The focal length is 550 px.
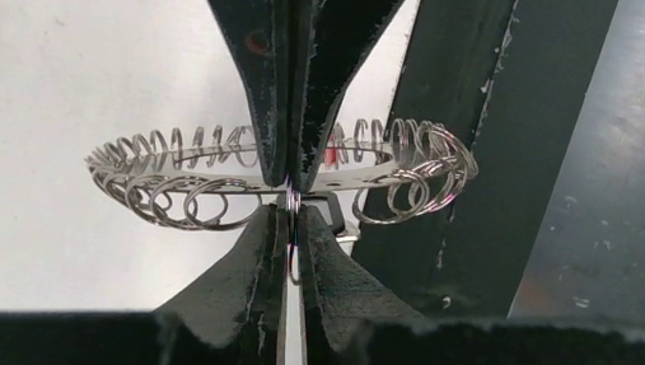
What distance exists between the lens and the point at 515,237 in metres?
0.38

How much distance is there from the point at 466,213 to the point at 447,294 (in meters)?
0.06

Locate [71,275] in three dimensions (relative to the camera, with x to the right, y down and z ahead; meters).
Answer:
(-0.171, 0.063, 0.372)

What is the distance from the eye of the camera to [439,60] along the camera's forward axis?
0.35 metres

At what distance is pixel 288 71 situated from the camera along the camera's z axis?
0.271 ft

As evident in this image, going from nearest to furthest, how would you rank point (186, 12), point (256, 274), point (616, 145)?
point (256, 274), point (186, 12), point (616, 145)

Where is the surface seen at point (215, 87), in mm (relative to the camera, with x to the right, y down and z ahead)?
(-68, -61, 345)

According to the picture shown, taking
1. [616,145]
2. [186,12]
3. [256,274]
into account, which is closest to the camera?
[256,274]

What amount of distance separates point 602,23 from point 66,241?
1.249 feet

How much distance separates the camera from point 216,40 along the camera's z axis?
337 mm

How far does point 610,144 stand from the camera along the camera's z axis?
14.44 inches

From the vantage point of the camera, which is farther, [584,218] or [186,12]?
[584,218]

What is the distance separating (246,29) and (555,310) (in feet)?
1.25

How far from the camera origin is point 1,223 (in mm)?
360

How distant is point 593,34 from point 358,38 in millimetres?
340

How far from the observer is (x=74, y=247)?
0.37 metres

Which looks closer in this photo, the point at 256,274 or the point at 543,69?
the point at 256,274

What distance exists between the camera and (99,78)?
0.34 metres

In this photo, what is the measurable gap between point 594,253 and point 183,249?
0.28 m

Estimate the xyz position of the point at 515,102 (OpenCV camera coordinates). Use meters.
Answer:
(0.124, -0.052, 0.357)

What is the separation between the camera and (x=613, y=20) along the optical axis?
1.171ft

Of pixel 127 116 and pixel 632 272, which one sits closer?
pixel 127 116
